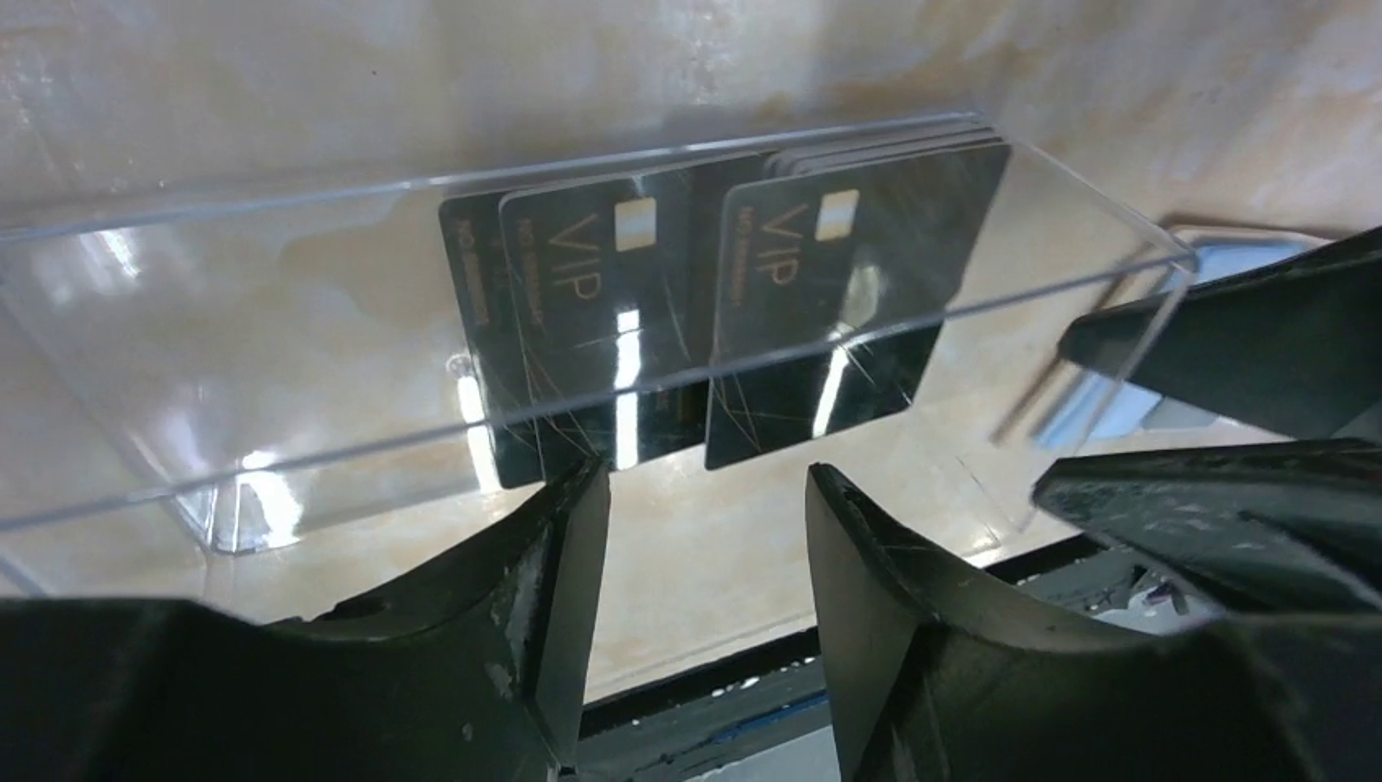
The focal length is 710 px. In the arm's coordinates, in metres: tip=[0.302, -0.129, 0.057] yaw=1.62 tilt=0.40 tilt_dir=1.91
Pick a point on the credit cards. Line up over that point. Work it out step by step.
Credit cards: at (849, 294)
Where the gripper would land: (657, 395)
Offset right in the picture: about 0.050 m
Offset up in the picture: about 0.017 m
Picture right, in the arm's axes = (cos(yaw), sin(yaw)) = (cos(1.62), sin(1.62)) = (-0.049, 0.999)
Picture up, in the arm's axes = (-sin(yaw), cos(yaw)) = (-0.999, -0.049)
Move = offset right * picture right + offset up * picture up = 0.050 * (-0.049, 0.999) + 0.017 * (-0.999, -0.049) = (-0.019, 0.049) m
New position = tip + move = (0.302, -0.129) + (-0.019, 0.049) = (0.283, -0.080) m
Length of the move = sqrt((-0.019)^2 + 0.049^2) = 0.053 m
Lined up before moving (within 0.02 m)? 0.053 >= 0.02, so no
